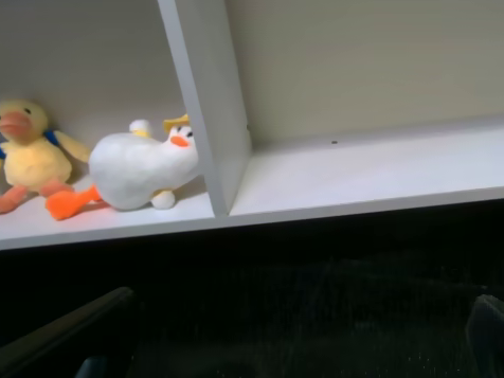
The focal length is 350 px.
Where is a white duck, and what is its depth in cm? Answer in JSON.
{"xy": [142, 167], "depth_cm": 33.0}
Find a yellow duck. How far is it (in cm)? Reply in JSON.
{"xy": [32, 156], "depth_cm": 39.3}
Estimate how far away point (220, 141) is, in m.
0.329
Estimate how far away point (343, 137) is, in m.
0.470
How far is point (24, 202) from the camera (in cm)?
39.6
